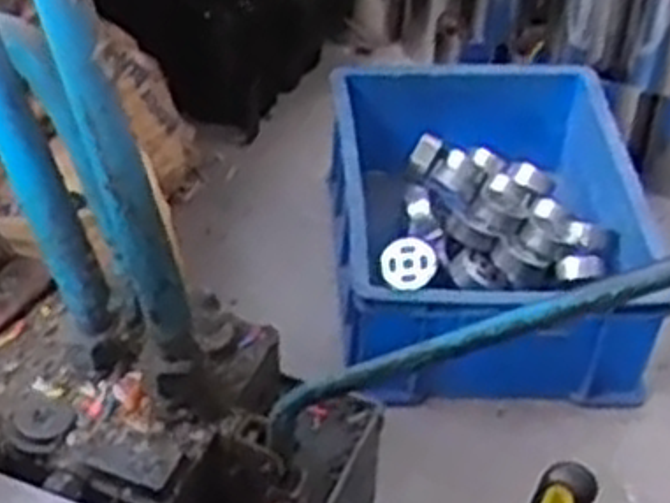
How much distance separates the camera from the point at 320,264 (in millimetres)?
1309

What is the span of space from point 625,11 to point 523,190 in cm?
32.6

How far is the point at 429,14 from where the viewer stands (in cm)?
169.9

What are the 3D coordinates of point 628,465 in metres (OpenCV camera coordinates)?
(0.264, 0.195, 1.128)

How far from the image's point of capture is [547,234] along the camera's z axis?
1215 mm

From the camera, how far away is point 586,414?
119.7 cm

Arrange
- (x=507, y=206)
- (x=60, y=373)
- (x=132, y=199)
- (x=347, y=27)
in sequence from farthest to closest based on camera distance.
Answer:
(x=347, y=27)
(x=507, y=206)
(x=60, y=373)
(x=132, y=199)

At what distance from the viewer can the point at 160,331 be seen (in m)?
0.645

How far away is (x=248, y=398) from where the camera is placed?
2.450ft

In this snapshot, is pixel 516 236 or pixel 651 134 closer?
pixel 516 236

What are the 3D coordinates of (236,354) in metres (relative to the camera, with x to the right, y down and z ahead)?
(-0.061, 0.063, 0.732)

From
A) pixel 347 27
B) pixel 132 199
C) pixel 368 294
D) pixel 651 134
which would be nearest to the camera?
pixel 132 199

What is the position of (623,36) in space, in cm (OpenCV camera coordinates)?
(33.8, -25.5, 148.1)

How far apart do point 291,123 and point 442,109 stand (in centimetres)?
23.7

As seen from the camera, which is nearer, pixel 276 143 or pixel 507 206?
pixel 507 206

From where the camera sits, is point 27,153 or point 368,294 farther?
point 368,294

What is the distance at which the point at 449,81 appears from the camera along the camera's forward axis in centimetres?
144.5

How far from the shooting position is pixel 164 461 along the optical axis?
639 millimetres

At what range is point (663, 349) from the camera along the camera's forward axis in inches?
49.97

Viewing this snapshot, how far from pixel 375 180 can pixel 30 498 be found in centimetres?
96.9

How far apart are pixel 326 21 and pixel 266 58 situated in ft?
0.435

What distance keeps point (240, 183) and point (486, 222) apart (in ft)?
1.221

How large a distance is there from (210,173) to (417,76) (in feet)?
0.900
